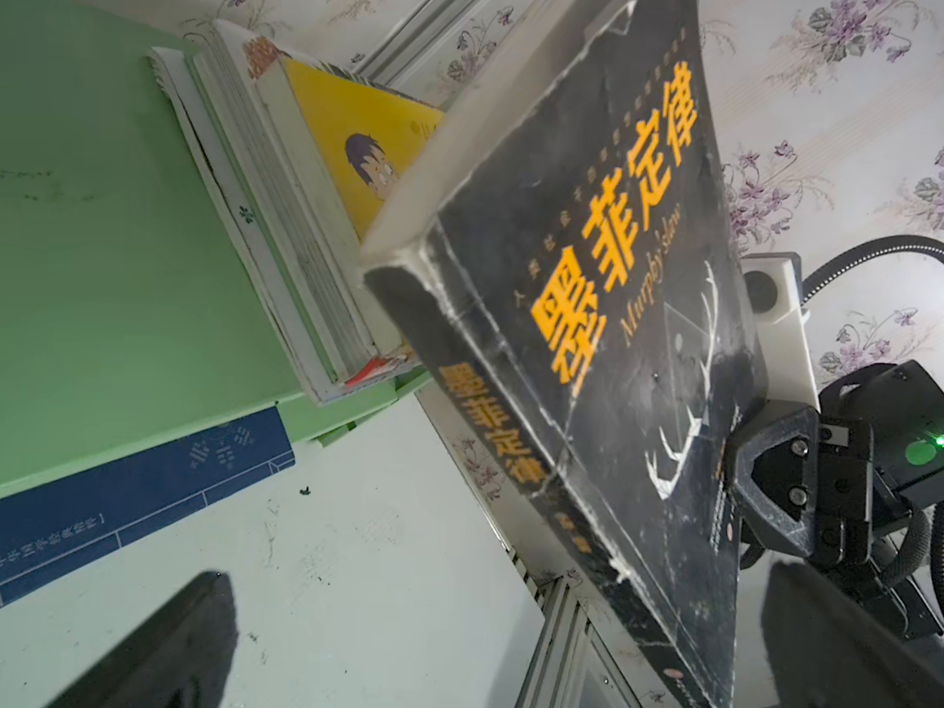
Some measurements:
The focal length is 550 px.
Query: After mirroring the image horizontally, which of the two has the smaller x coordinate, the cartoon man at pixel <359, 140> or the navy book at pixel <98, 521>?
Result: the cartoon man
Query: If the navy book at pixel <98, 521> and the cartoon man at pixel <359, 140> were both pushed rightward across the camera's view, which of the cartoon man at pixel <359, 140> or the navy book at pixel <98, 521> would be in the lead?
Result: the cartoon man
